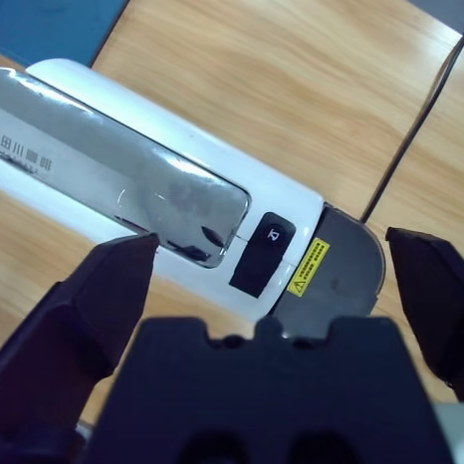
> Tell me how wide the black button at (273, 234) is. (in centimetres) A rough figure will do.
2 cm
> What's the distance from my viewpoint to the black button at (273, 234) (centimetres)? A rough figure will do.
17 cm
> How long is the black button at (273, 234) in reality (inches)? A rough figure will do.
2 in
